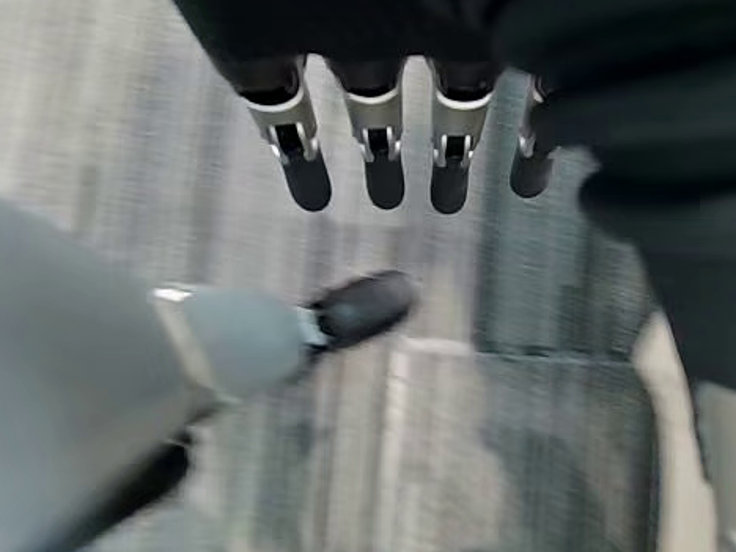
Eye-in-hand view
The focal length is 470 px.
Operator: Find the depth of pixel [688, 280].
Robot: ~0.059 meters
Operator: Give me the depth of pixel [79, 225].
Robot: ~0.531 meters
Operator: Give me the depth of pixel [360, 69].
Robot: ~0.121 meters
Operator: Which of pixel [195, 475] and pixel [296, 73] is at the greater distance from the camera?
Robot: pixel [195, 475]
